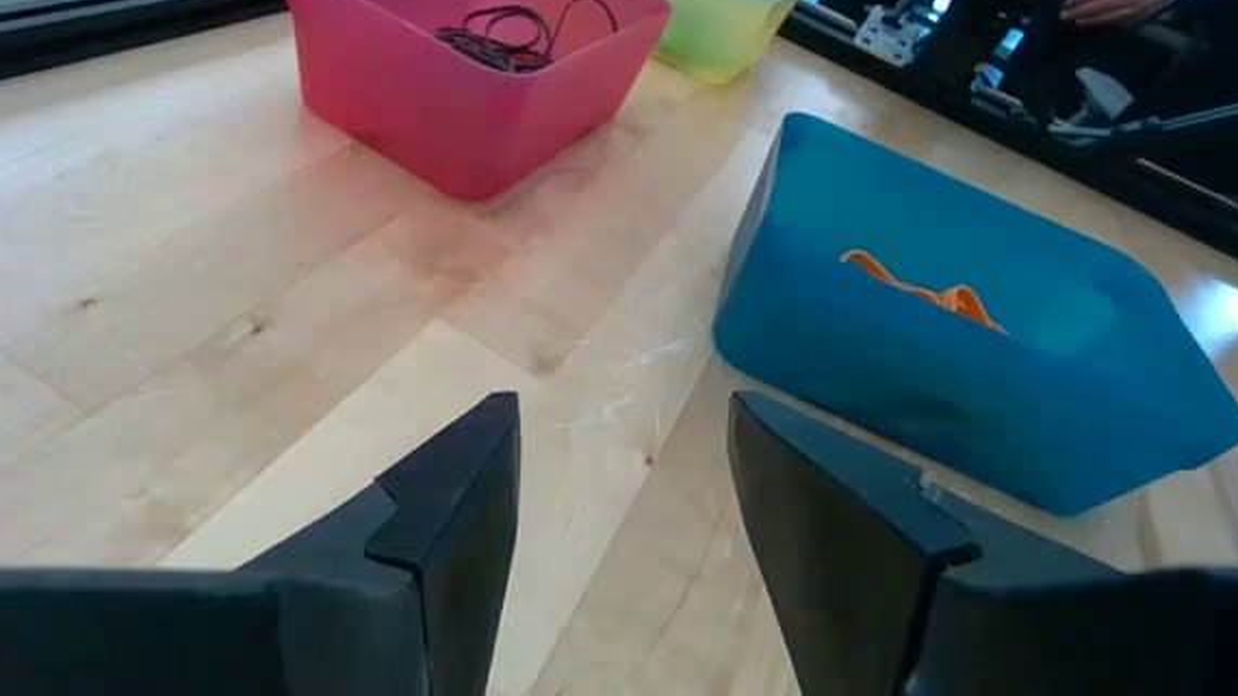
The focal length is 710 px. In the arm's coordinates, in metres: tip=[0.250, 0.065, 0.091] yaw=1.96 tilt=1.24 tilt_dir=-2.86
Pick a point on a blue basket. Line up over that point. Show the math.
Blue basket: at (1072, 406)
Going straight down, the gripper lands at: (479, 694)
Error right in the picture ≈ 0.191 m
Error up in the picture ≈ 0.096 m
Picture right, in the arm's axes = (cos(yaw), sin(yaw)) = (cos(1.96), sin(1.96)) = (-0.379, 0.925)
Picture up, in the arm's axes = (-sin(yaw), cos(yaw)) = (-0.925, -0.379)
Move = error right × picture right + error up × picture up = 0.191 × (-0.379, 0.925) + 0.096 × (-0.925, -0.379) = (-0.161, 0.140) m
Goal = tip + move = (0.250, 0.065) + (-0.161, 0.140) = (0.089, 0.205) m
Length of the move = √((-0.161)² + 0.140²) = 0.213 m
Lined up before moving (within 0.02 m)? 0.213 ≥ 0.02, so no
